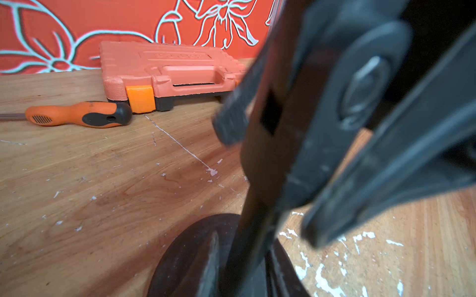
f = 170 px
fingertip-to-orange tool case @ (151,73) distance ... 0.266 metres.
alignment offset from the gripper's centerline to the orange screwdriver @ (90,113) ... Left 0.195 metres / up 0.023 metres.
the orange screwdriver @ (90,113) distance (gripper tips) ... 0.244 metres.
